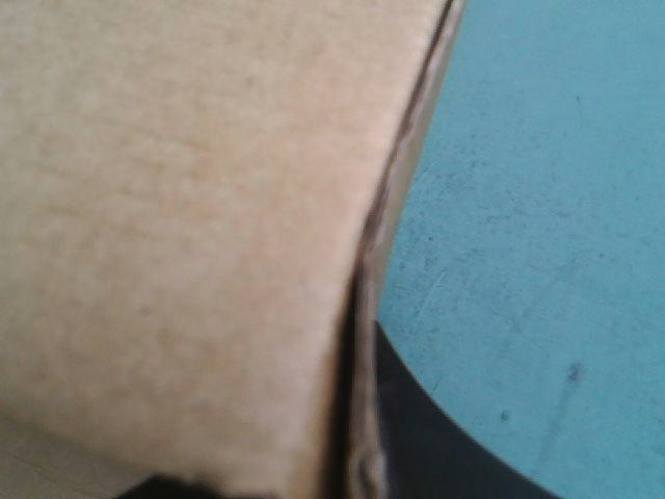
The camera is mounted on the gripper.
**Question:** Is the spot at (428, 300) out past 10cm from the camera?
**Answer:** Yes

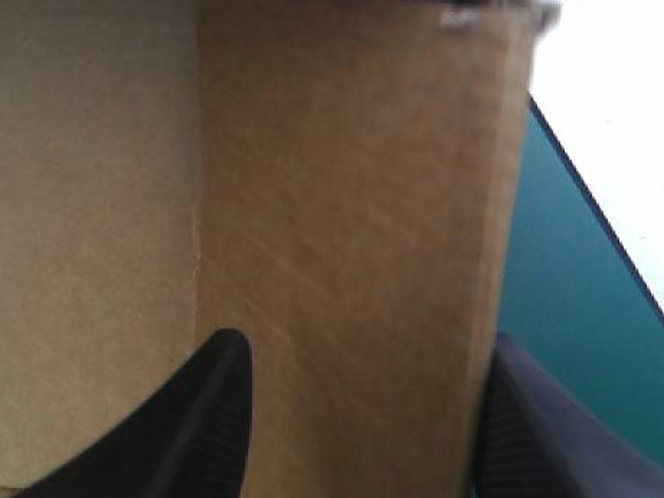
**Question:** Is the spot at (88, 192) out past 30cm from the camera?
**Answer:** No

